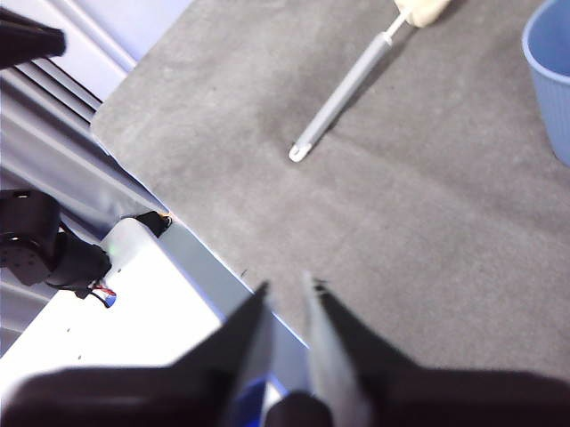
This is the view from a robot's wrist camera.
**What's the camera's distance to the pale floor @ (134, 294)?**
~18.7 in

**The spot at (537, 395) or the spot at (416, 178), which one's closer?**
the spot at (537, 395)

**What's the distance to the spot at (151, 108) from the camera position?**
~25.9 in

**What's the z-distance of the spot at (407, 197) from the camera?**
~13.8 in

**Any idea how far the spot at (407, 197) is from the pale floor @ (134, 294)?**
~13.0 in

